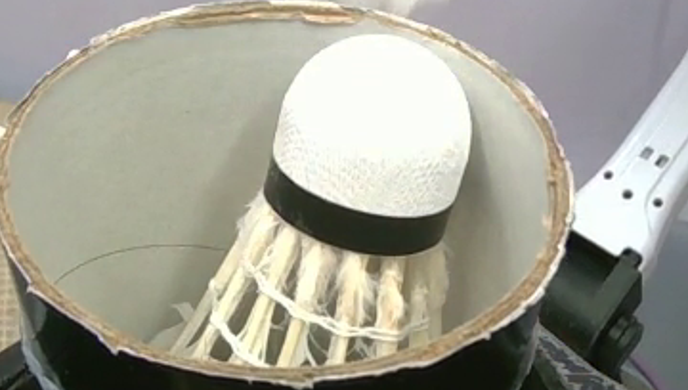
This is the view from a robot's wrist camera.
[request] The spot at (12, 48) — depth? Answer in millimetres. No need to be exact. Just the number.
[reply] 800
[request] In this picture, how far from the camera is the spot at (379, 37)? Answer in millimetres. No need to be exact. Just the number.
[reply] 111
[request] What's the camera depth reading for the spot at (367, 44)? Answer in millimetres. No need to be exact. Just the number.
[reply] 109
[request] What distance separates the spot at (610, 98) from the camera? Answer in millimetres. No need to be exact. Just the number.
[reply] 774
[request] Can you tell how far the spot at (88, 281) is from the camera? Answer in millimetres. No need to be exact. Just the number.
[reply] 105
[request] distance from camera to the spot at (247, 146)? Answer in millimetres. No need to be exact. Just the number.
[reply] 120
